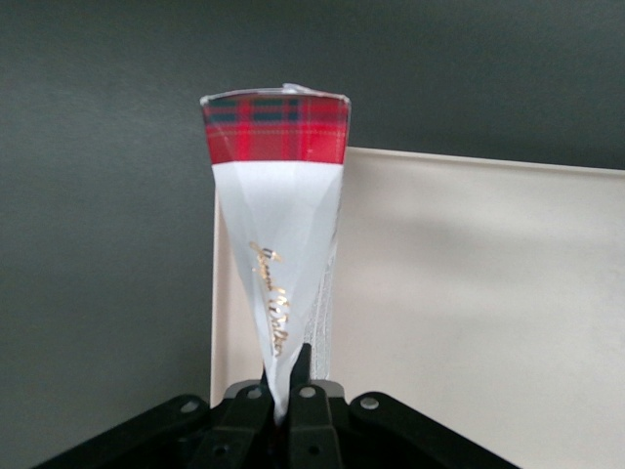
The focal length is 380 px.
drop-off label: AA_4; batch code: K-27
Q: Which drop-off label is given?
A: AA_4
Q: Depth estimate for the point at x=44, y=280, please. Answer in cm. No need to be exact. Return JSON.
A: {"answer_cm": 28}
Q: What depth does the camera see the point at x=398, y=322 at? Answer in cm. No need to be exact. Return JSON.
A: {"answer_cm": 29}
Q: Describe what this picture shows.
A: A black gripper holds a tapered white package with a red plaid band and gold script lettering, in front of a pale panel and a dark grey surface.
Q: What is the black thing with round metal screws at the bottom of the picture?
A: A gripper
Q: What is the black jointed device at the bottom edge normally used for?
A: It is used to grasp and hold objects.
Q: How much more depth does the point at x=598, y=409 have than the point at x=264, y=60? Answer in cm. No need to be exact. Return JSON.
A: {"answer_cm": 6}
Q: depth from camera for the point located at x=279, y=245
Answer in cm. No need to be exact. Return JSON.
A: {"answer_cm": 12}
